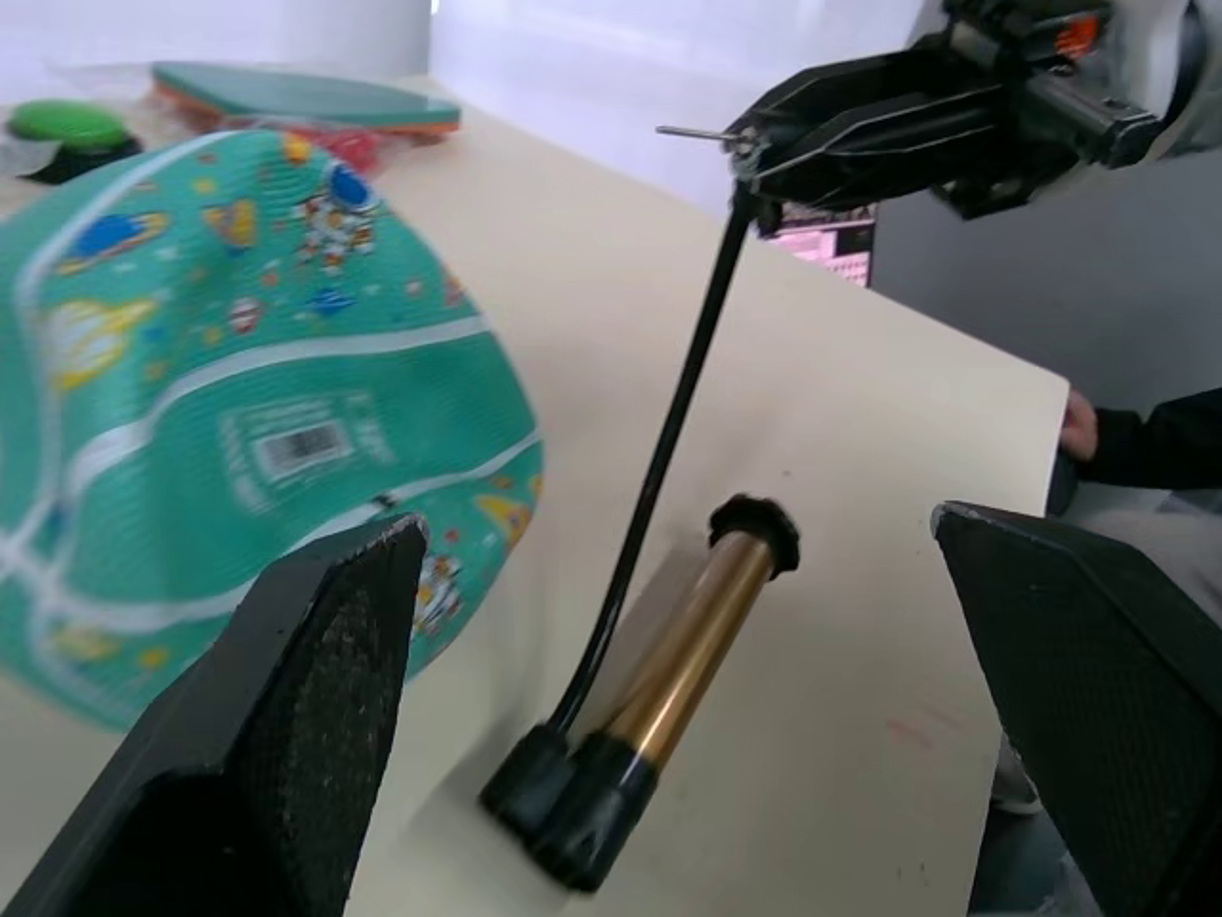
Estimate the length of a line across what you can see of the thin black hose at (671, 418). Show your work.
Physical size ~ 17.3 cm
Edge pixels: (562, 731), (749, 196)
Size in pixels = sqrt((749 - 562)**2 + (731 - 196)**2) = 567 px
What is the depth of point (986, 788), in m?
0.28
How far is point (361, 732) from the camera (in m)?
0.08
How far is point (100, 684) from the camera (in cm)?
15.5
